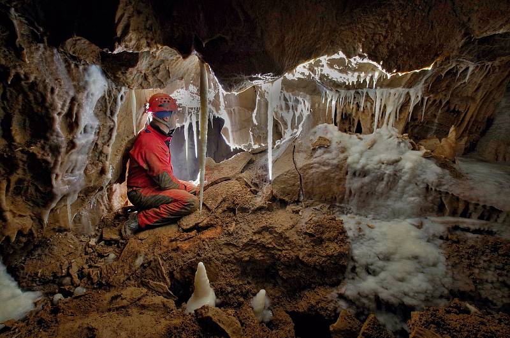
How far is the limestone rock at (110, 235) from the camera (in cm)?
317.0
